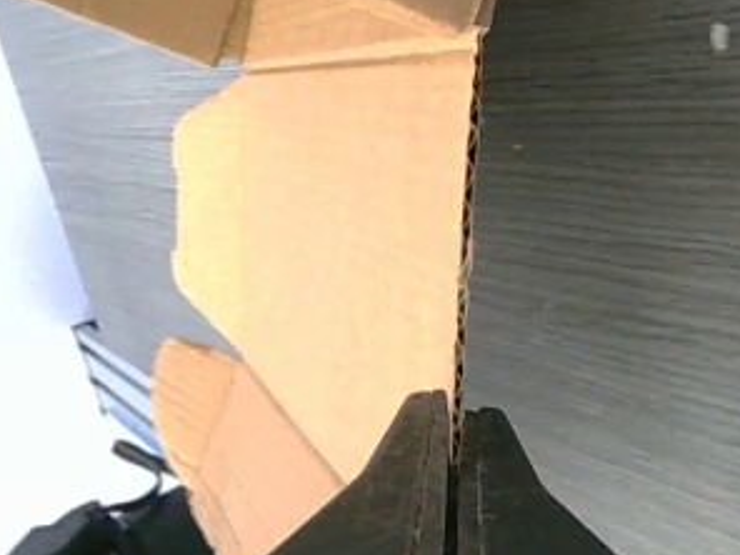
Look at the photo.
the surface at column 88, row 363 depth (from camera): 78.8 centimeters
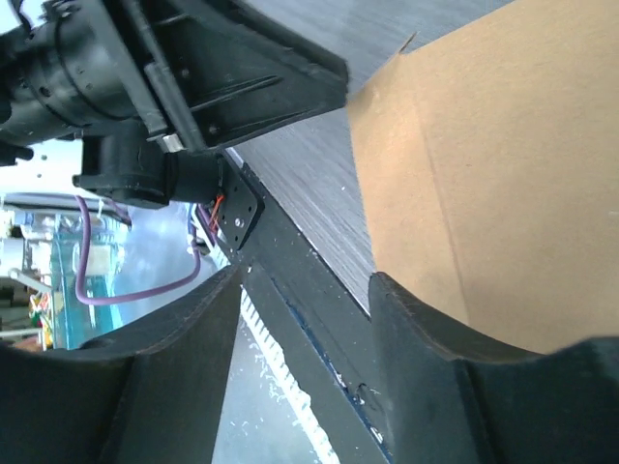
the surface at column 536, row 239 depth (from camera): 20.1 centimeters
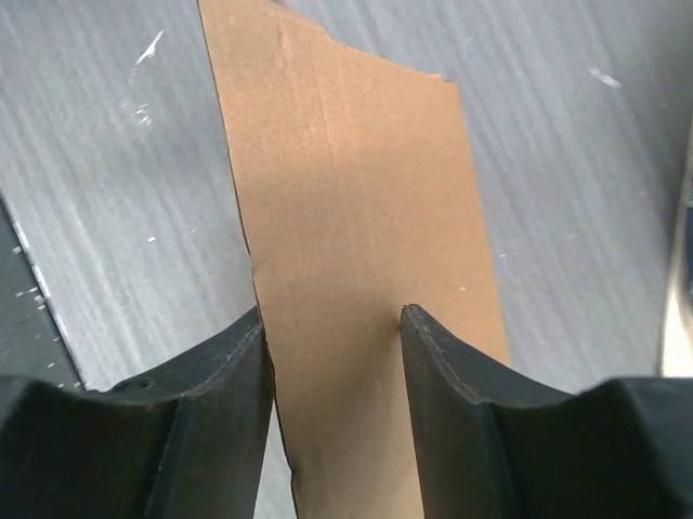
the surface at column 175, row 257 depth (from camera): 23.4 centimeters
